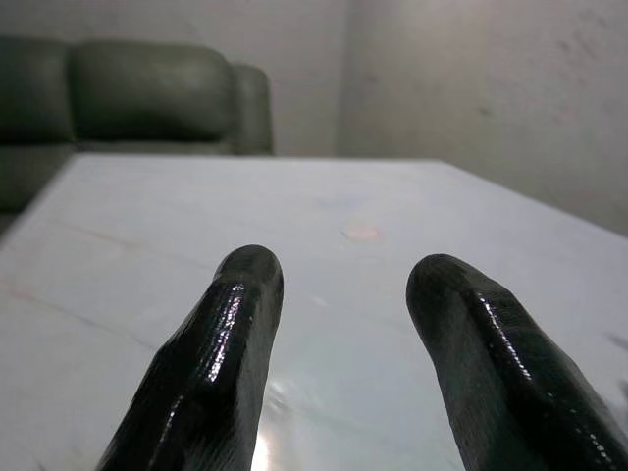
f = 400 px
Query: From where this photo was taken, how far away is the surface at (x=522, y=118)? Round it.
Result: 91 cm
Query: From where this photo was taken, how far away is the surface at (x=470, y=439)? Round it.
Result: 7 cm
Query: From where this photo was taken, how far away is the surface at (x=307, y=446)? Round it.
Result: 23 cm
